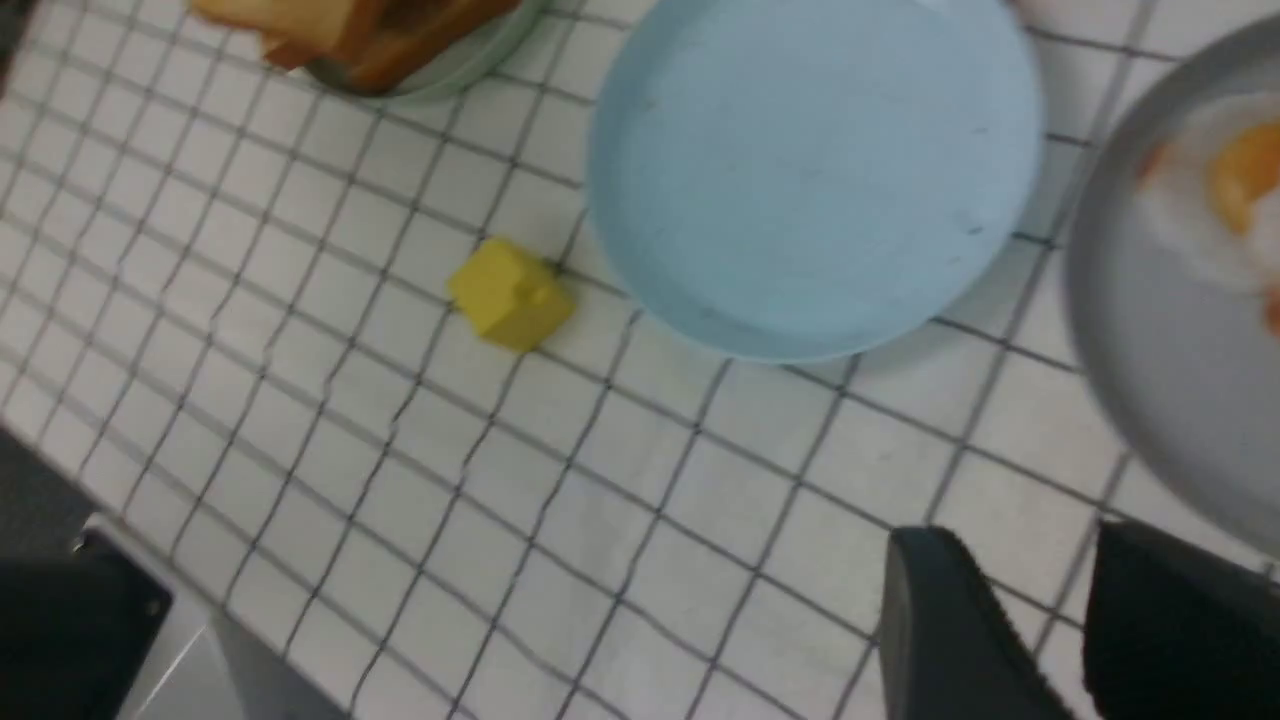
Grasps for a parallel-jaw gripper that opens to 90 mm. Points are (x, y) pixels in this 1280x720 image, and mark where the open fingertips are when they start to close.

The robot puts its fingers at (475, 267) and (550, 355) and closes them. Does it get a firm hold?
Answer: Yes

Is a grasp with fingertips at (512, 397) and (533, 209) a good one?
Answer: Yes

